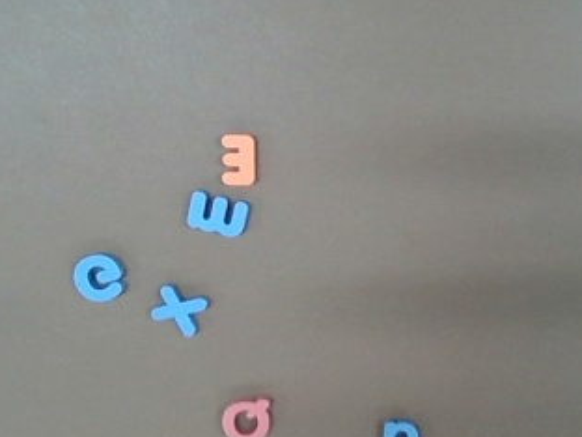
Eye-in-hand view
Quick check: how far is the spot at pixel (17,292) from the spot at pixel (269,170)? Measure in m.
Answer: about 0.191m
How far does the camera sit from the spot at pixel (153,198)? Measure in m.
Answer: about 0.486m
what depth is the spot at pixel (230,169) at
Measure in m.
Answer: about 0.480m
